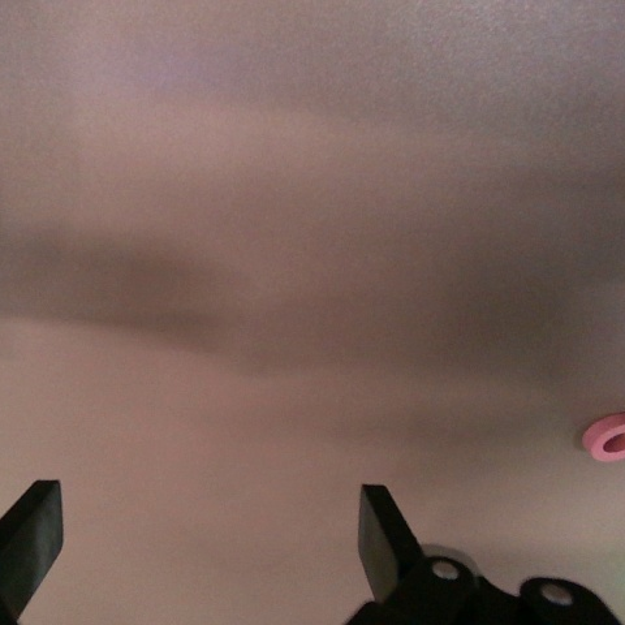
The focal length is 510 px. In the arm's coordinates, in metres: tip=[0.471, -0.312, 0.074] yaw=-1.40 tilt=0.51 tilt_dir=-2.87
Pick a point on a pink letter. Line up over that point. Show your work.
Pink letter: at (619, 435)
Going straight down, the gripper lands at: (209, 351)
Error right in the picture ≈ 0.233 m
Error up in the picture ≈ -0.080 m
Picture right, in the arm's axes = (cos(yaw), sin(yaw)) = (cos(-1.40), sin(-1.40)) = (0.170, -0.985)
Picture up, in the arm's axes = (-sin(yaw), cos(yaw)) = (0.985, 0.170)
Move = error right × picture right + error up × picture up = 0.233 × (0.170, -0.985) + (-0.080) × (0.985, 0.170) = (-0.039, -0.243) m
Goal = tip + move = (0.471, -0.312) + (-0.039, -0.243) = (0.432, -0.555) m
Length of the move = √((-0.039)² + (-0.243)²) = 0.246 m
Lined up already (within 0.02 m)? 0.246 ≥ 0.02, so no
